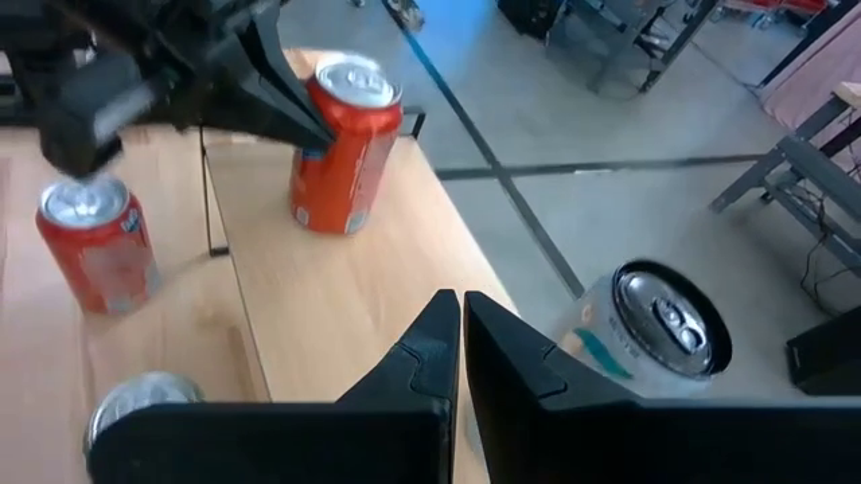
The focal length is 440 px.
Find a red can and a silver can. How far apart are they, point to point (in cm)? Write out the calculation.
Red can: pixel (337, 176), depth ~ 29.0 cm
Silver can: pixel (647, 335), depth ~ 16.5 cm
Gap across the image ~ 16.3 cm
Depth gap = 29.0 - 16.5 = 12.5 cm
Straight-line distance = sqrt(gap across the image**2 + depth gap**2) = sqrt(16.3**2 + 12.5**2) = 20.5 cm
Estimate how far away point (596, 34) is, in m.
3.291
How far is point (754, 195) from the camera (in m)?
2.800
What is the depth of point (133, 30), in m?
0.201
